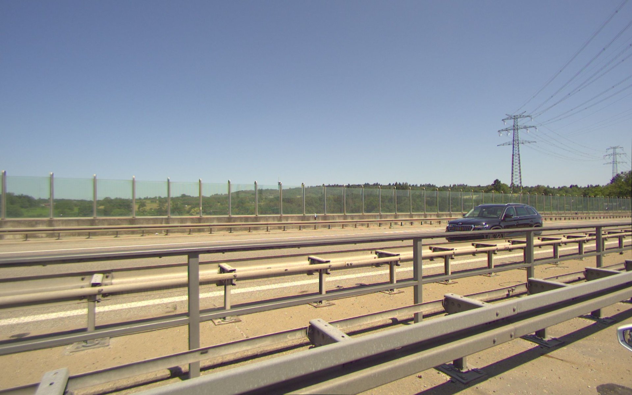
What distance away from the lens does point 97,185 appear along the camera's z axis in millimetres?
19262

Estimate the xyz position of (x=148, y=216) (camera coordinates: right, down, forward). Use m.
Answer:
(-10.76, 1.03, 20.53)

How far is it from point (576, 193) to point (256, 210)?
53833 mm

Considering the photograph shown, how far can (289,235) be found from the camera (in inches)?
727

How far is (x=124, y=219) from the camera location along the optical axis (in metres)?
19.8

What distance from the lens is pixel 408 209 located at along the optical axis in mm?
32353

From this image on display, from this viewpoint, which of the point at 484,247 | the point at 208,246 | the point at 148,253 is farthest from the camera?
the point at 208,246

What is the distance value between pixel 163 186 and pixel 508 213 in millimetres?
19527

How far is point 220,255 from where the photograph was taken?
10.1m

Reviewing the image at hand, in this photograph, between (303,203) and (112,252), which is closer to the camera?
(112,252)

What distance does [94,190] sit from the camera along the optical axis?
19159mm

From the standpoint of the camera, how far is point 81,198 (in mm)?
18929

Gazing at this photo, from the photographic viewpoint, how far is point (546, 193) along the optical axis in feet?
154

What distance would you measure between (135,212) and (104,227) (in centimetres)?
219

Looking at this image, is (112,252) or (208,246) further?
(208,246)

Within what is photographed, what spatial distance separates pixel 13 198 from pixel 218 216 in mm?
10829

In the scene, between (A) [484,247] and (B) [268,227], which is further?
(B) [268,227]

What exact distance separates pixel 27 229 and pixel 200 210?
350 inches

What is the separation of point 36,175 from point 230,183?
10.7 metres

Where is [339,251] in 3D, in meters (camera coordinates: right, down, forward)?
(0.73, 1.68, 11.00)

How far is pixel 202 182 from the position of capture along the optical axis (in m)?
22.3

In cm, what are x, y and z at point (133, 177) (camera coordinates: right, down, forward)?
(-1152, -134, 2024)

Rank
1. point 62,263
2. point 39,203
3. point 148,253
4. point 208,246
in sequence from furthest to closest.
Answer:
point 39,203, point 208,246, point 148,253, point 62,263
